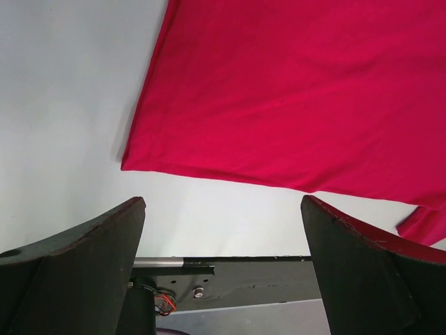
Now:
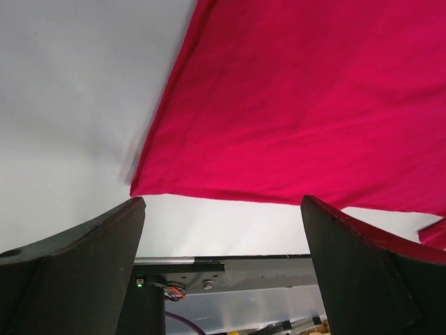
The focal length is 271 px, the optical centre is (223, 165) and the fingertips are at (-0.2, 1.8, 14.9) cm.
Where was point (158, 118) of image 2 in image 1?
[146, 86]
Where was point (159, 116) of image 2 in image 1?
[147, 84]
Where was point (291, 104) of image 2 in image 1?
[253, 76]
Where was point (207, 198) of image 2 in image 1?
[191, 177]
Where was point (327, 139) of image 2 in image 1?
[288, 112]
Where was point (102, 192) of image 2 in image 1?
[96, 170]
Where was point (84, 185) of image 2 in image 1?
[80, 161]
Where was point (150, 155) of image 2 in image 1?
[138, 123]
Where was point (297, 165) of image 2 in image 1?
[267, 140]
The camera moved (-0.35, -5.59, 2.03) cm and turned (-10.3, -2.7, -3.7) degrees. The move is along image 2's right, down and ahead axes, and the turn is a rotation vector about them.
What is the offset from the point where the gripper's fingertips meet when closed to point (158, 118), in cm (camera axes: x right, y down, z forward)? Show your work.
Match in image 1: (146, 86)
Lens distortion: small
With the camera's turn undone = (146, 86) rotated by (10.3, 2.7, 3.7) degrees = (162, 26)
Disparity in y = 26 - 118 = -92 px
Pixels from centre = 26 - 165 = -139 px
Depth = (focal length · move down - pixels from centre · move ahead) / disparity = (271 · (-5.59) - (-139) · 2.03) / (-92) = (-1514.89 - (-282.17)) / (-92) = -1232.72 / (-92) = 13.4 cm
Right of the camera = (x - centre x) · depth / focal length = (158 - 223) · 13.4 / 271 = -3.2 cm
Down from the camera = (y - centre y) · depth / focal length = (118 - 165) · 13.4 / 271 = -2.3 cm
From the fingertips = (right, down, depth) - fingertips = (-3.2, -2.3, 13.4) - (-0.2, 1.8, 14.9) = (-3.0, -4.1, -1.5) cm
Would closing now pinch that exact spot? no
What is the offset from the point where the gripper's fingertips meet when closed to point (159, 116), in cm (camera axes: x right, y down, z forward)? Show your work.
Match in image 1: (147, 84)
Lens distortion: small
With the camera's turn undone = (147, 84) rotated by (10.3, 2.7, 3.7) degrees = (163, 24)
Disparity in y = 24 - 116 = -92 px
Pixels from centre = 24 - 165 = -141 px
Depth = (focal length · move down - pixels from centre · move ahead) / disparity = (271 · (-5.59) - (-141) · 2.03) / (-92) = (-1514.89 - (-286.23)) / (-92) = -1228.66 / (-92) = 13.4 cm
Right of the camera = (x - centre x) · depth / focal length = (159 - 223) · 13.4 / 271 = -3.2 cm
Down from the camera = (y - centre y) · depth / focal length = (116 - 165) · 13.4 / 271 = -2.4 cm
From the fingertips = (right, down, depth) - fingertips = (-3.2, -2.4, 13.4) - (-0.2, 1.8, 14.9) = (-3.0, -4.2, -1.5) cm
Would closing now pinch that exact spot? no
